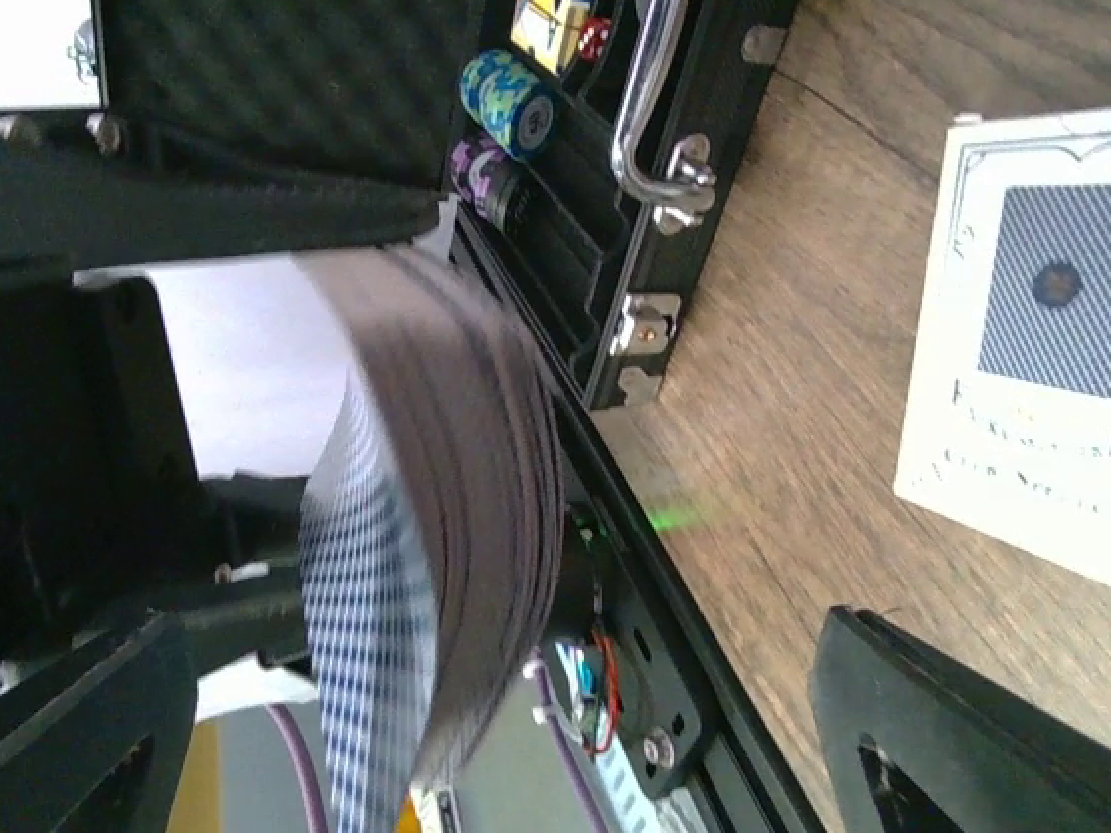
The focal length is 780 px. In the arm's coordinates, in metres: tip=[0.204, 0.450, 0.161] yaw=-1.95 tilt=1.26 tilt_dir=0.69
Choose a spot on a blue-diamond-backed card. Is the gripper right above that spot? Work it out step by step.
Blue-diamond-backed card: pixel (1018, 410)
Where the gripper would land: (503, 655)
Offset right in the picture ~ -0.025 m, after correcting for the viewing angle (in raw pixels, the point is right of the landing spot)
Offset up in the picture ~ 0.031 m
Picture right, in the arm's axes = (cos(yaw), sin(yaw)) = (cos(-1.95), sin(-1.95)) = (-0.370, -0.929)
Picture up, in the arm's axes = (-sin(yaw), cos(yaw)) = (0.929, -0.370)
Move = offset right * picture right + offset up * picture up = -0.025 * (-0.370, -0.929) + 0.031 * (0.929, -0.370) = (0.038, 0.012) m
Target = tip + move = (0.204, 0.450) + (0.038, 0.012) = (0.242, 0.462) m
Distance to move = sqrt(0.038**2 + 0.012**2) = 0.040 m
Lined up (within 0.02 m)? 0.040 >= 0.02, so no
